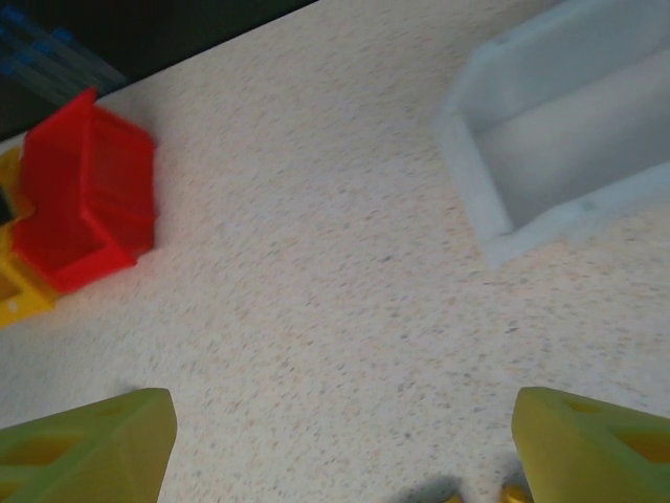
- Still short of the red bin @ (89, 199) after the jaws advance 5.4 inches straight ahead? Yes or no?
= Yes
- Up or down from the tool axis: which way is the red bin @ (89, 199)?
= down
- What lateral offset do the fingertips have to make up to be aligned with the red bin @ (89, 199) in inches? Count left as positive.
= +9
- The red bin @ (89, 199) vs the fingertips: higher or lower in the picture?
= Higher
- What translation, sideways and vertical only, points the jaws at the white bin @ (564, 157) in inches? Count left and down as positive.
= (-6, +0)
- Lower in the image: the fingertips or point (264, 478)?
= Point (264, 478)
